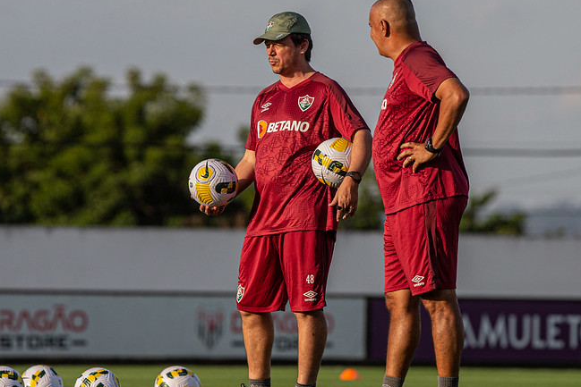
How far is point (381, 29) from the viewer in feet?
39.6

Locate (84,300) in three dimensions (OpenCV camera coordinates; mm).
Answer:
(-3916, 2043, 38552)

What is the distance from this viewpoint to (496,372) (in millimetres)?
35931

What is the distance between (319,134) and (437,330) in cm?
202

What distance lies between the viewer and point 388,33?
12041 millimetres

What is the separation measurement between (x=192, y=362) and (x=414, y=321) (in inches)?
1101

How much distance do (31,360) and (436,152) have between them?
87.9ft

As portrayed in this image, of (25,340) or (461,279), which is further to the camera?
(461,279)

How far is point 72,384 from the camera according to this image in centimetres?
2211

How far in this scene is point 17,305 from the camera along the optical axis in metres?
37.6

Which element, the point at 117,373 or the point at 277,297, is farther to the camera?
the point at 117,373

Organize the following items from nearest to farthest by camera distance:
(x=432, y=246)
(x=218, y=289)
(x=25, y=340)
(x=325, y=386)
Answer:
(x=432, y=246) < (x=325, y=386) < (x=25, y=340) < (x=218, y=289)

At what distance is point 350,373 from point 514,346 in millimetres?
11354

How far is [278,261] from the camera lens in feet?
42.3

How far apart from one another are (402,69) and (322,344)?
194 centimetres

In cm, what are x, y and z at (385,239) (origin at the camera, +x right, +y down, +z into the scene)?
(57, 28, 1224)

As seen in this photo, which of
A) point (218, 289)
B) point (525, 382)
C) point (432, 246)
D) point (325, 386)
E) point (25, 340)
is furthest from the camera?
point (218, 289)

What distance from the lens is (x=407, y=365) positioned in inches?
467

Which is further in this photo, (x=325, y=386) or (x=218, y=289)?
(x=218, y=289)

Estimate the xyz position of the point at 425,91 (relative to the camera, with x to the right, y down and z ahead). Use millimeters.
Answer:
(761, -575, 11439)

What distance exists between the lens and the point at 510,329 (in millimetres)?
40001

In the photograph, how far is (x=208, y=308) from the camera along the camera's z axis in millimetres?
39604

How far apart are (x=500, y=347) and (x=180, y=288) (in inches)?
420
